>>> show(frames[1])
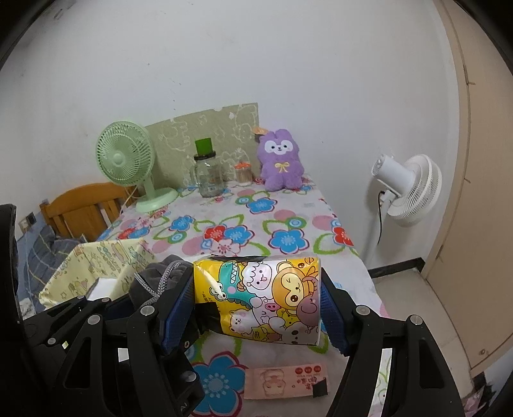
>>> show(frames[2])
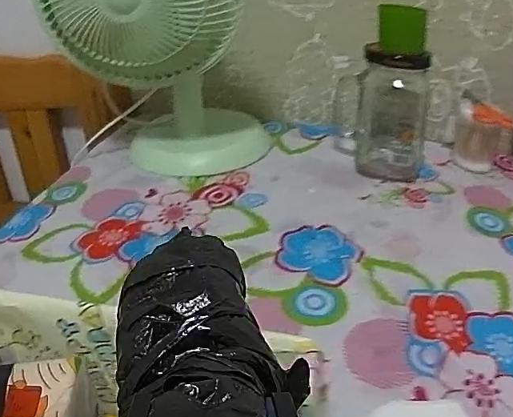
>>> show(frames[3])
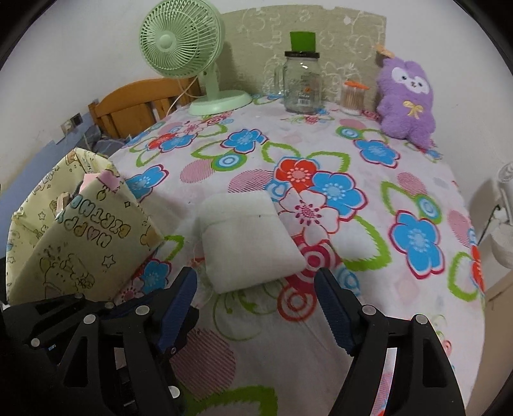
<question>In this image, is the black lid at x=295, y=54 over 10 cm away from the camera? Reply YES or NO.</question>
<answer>YES</answer>
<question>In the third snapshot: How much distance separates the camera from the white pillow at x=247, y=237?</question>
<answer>14.9 cm</answer>
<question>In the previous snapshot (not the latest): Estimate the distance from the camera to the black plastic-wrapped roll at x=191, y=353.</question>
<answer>11.9 cm</answer>
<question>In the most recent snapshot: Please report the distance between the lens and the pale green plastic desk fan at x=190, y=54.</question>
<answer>27.5 cm</answer>
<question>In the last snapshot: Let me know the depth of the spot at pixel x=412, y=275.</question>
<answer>13.2 cm</answer>
